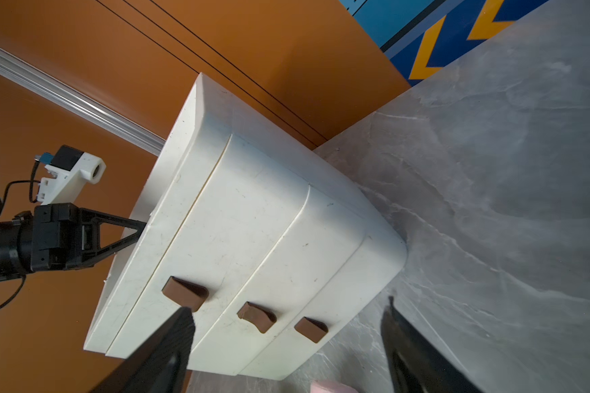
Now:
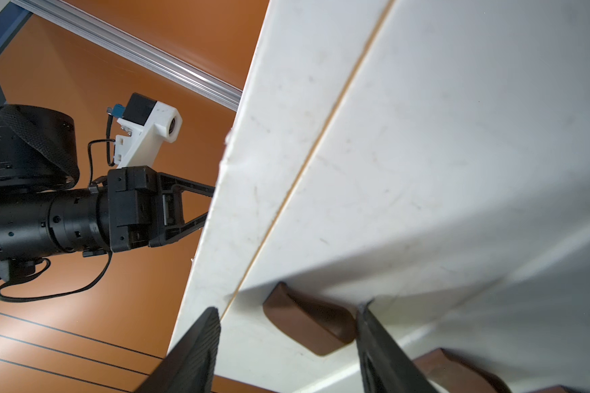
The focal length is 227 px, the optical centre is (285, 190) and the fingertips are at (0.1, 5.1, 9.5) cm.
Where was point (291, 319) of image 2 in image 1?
[177, 292]
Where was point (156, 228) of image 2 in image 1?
[74, 252]
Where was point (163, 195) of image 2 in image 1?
[82, 226]
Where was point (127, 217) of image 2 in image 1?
[49, 242]
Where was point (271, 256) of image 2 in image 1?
[166, 263]
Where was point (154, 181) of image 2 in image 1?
[76, 215]
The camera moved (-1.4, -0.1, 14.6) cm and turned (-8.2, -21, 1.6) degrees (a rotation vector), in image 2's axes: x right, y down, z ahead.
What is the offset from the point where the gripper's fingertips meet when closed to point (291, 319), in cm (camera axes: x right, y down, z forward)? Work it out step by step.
Same point in image 1: (177, 292)
Lens distortion: small, but non-square pixels can throw off triangulation
Estimated depth ≈ 9.6 cm
Right of the camera ≈ 0.2 cm
Down from the camera ≈ 5.1 cm
From the fingertips = (right, down, depth) - fingertips = (0.2, 5.1, 9.6) - (0.1, 5.1, 9.5) = (0.1, 0.0, 0.1) cm
Between the fingers? yes
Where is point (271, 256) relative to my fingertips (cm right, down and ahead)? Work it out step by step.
Same point in image 1: (166, 263)
Lens distortion: small, but non-square pixels can throw off triangulation
Estimated depth ≈ 8.8 cm
Right of the camera ≈ -0.5 cm
Down from the camera ≈ 2.4 cm
From the fingertips = (right, down, depth) - fingertips = (-0.5, 2.4, 8.8) - (0.1, 5.1, 9.5) = (-0.6, -2.7, -0.7) cm
Between the fingers? no
